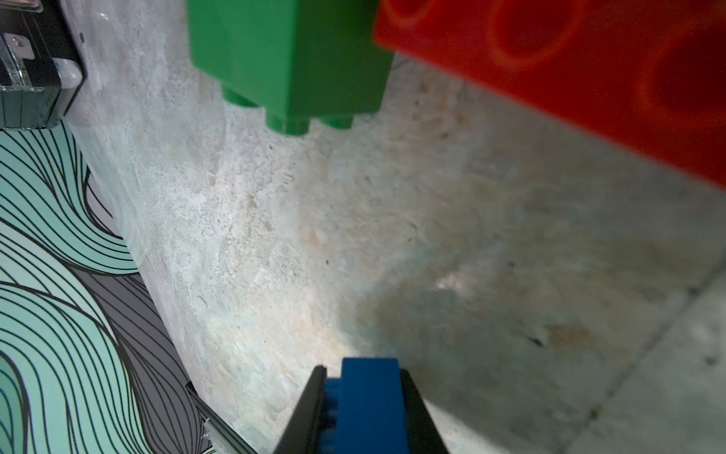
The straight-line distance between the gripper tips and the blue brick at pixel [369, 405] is 2.7 centimetres.
